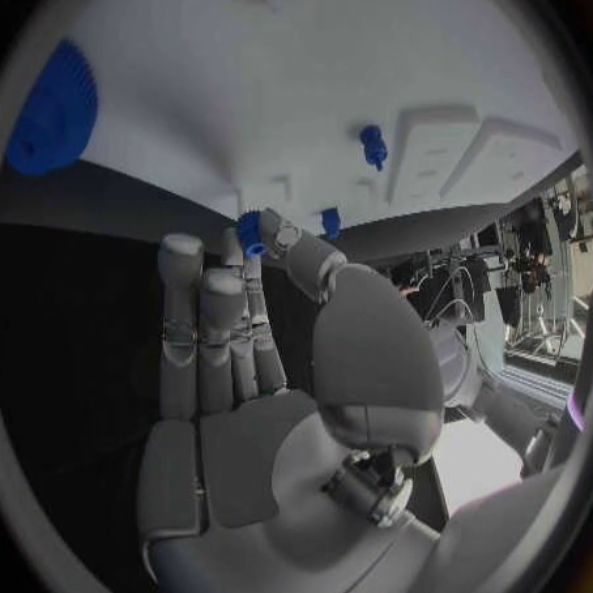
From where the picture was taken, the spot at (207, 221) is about 181 mm away.
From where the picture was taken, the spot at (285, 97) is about 63 mm away.
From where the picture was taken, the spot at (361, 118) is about 76 mm away.
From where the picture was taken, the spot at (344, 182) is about 141 mm away.
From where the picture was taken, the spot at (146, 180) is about 85 mm away.
